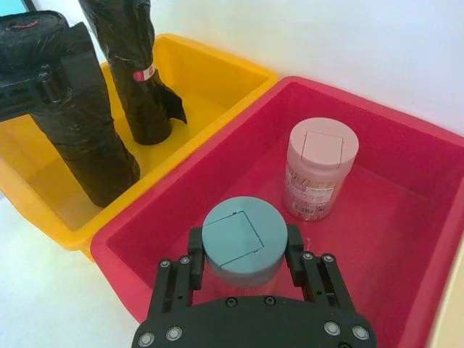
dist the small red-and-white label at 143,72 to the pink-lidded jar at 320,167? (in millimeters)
177 millimeters
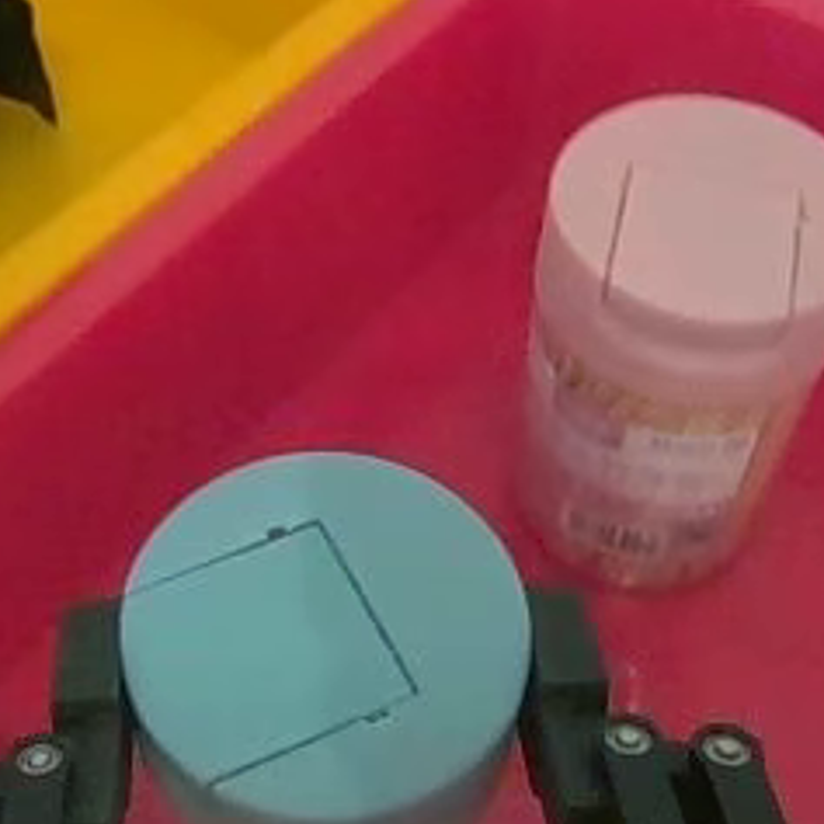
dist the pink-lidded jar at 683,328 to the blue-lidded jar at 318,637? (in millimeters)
78 millimeters
